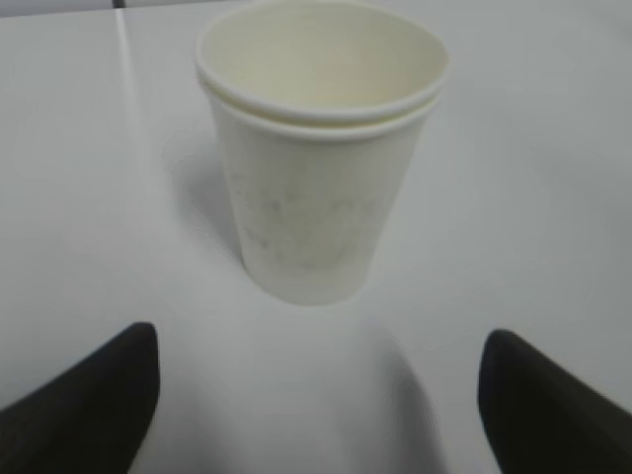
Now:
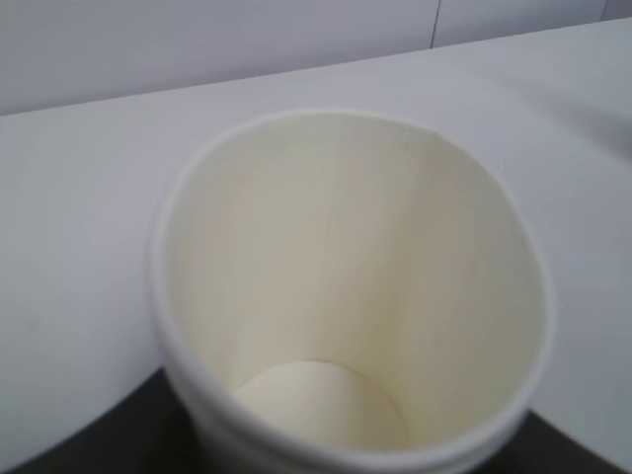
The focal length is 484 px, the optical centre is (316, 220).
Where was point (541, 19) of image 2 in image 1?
out of view
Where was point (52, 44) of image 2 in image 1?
out of view
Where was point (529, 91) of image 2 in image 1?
[614, 24]
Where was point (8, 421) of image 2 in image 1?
[209, 193]
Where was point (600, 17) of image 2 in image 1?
out of view
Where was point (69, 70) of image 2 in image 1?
out of view
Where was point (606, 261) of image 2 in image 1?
out of view
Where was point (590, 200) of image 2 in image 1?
out of view
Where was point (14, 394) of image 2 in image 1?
[210, 180]
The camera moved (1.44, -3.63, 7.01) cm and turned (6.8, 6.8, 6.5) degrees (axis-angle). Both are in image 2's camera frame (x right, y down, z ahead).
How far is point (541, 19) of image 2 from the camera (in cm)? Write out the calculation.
Same point in image 1: out of view, so can't triangulate
Estimated depth ~ 54.5 cm
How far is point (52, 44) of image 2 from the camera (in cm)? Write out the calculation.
Same point in image 1: out of view, so can't triangulate
Estimated depth ~ 29.5 cm
